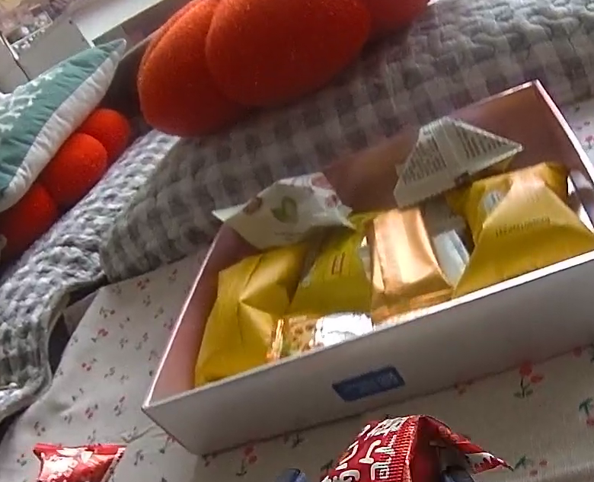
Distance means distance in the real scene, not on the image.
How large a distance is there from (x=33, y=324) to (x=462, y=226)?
17.18 inches

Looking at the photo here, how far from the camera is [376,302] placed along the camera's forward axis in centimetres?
27.9

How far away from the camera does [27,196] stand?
0.78 m

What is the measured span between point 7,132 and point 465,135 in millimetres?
657

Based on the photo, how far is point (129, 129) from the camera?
945 mm

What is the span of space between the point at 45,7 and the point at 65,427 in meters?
1.69

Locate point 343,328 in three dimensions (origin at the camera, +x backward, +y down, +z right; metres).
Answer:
(-0.287, 0.045, 0.023)

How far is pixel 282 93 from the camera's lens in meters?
0.49

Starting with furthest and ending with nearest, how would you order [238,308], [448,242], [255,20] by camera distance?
[255,20], [238,308], [448,242]

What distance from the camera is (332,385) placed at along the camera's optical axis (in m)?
0.26

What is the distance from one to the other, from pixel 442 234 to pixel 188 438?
0.601 feet

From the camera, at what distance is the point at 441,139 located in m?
0.33

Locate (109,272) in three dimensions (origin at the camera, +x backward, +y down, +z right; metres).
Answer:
(-0.600, 0.028, -0.206)

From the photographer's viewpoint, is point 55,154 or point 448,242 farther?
point 55,154

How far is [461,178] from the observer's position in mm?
321

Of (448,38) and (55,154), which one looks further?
(55,154)

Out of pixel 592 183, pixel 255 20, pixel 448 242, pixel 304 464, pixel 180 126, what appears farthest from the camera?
pixel 180 126

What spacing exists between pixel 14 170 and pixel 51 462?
0.56 metres

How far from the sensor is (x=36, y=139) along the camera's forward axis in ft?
2.43

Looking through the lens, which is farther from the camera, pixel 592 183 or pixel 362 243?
pixel 362 243

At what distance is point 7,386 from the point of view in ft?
1.76

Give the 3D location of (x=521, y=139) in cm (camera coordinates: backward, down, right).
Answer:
(-37.0, -7.5, 15.2)

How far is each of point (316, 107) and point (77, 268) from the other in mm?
332
